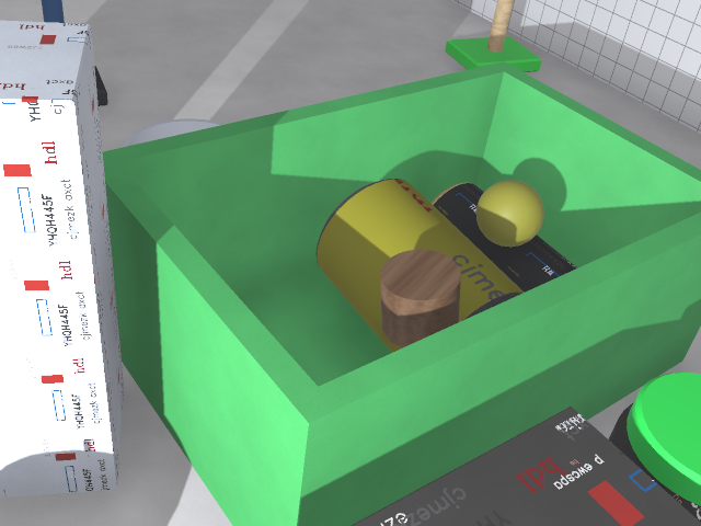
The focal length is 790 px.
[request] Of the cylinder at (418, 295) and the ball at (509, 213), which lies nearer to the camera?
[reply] Weighing the cylinder at (418, 295) against the ball at (509, 213) for camera distance, the nearer is the cylinder.
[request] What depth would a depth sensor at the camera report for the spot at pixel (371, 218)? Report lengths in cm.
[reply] The spot at pixel (371, 218) appears at a camera distance of 43 centimetres.
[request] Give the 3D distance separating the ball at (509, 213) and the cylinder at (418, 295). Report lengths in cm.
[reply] A string stretched from the ball at (509, 213) to the cylinder at (418, 295) would measure 12 centimetres.
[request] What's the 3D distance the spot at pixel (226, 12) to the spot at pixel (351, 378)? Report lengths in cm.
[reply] The estimated distance from the spot at pixel (351, 378) to the spot at pixel (226, 12) is 69 centimetres.
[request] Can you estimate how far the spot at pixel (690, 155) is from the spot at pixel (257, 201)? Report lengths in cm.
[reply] Going straight from the spot at pixel (257, 201) to the spot at pixel (690, 155) covers 46 centimetres.
